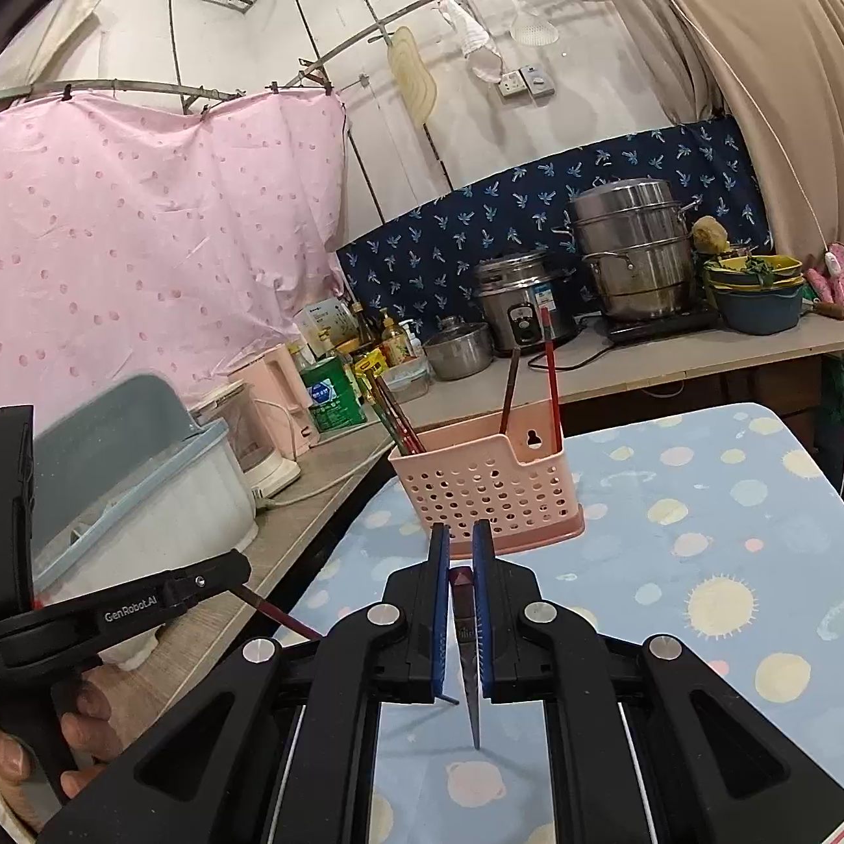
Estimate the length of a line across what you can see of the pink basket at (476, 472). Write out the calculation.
True size ≈ 17.9 cm
Opposite edges: (415, 510), (567, 463)
Apparent size = √((567 - 415)² + (510 - 463)²) = 159 px
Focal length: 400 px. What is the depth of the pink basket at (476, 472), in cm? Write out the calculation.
Distance from the camera = focal length × true size / apparent size = 400 × 17.9 / 159 = 45.0 cm
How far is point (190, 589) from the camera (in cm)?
13.9
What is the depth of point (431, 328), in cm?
142.7
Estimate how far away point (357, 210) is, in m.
1.310
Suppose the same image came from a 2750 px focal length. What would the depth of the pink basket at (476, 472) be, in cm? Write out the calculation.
Distance from the camera = focal length × true size / apparent size = 2750 × 17.9 / 159 = 309.6 cm
